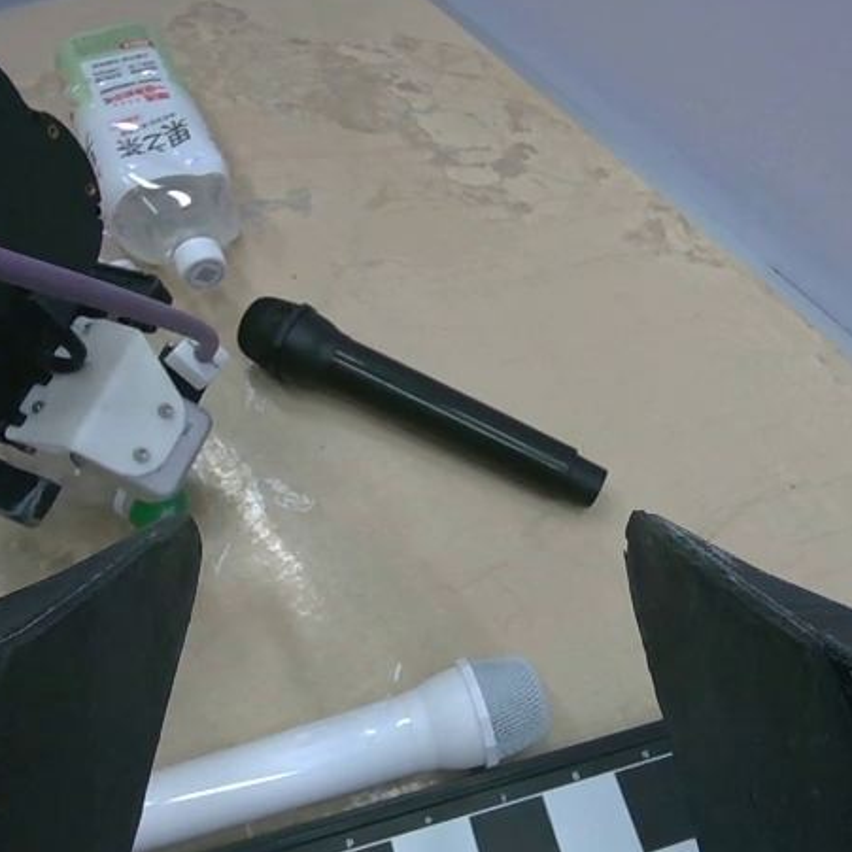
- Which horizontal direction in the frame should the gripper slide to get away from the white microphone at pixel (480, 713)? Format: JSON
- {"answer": "left"}
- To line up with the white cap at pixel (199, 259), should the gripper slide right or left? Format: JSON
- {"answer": "left"}
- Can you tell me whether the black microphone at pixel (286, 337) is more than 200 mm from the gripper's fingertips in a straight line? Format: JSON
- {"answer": true}
